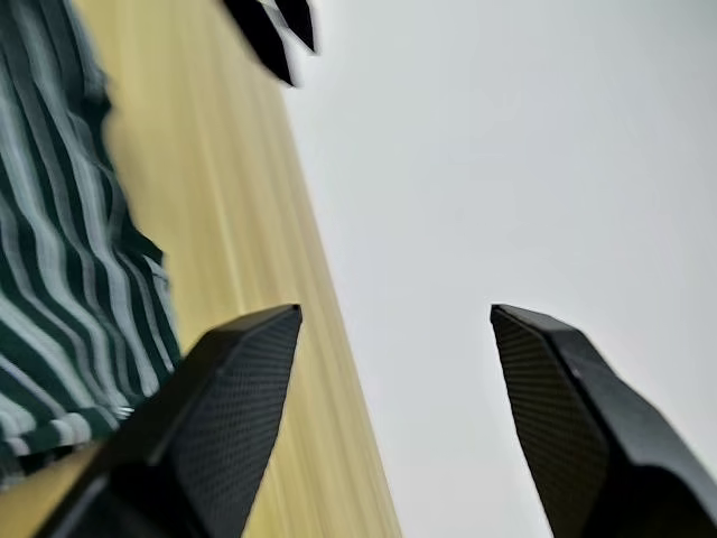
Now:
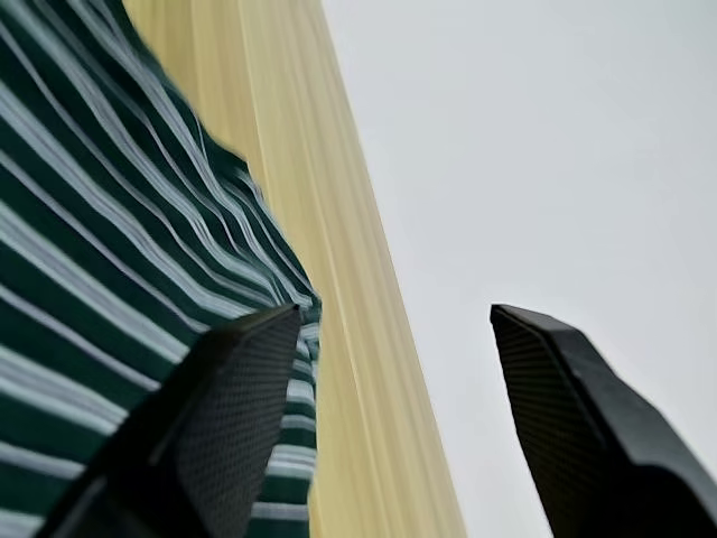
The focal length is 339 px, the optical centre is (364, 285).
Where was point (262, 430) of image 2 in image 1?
on the gripper
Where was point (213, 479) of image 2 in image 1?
on the gripper
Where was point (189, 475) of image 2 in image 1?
on the gripper
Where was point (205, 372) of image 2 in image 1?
on the gripper
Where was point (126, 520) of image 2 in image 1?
on the gripper
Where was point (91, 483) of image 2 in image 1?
on the gripper
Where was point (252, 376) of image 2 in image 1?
on the gripper
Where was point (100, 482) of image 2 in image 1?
on the gripper
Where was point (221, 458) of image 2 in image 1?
on the gripper
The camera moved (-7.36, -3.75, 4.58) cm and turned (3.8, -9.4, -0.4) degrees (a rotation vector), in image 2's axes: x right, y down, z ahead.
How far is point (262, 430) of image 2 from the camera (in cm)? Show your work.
Match in image 1: it moves with the camera, so can't triangulate
Estimated depth ≈ 7.8 cm
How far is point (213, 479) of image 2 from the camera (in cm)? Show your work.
Match in image 1: it moves with the camera, so can't triangulate
Estimated depth ≈ 6.1 cm
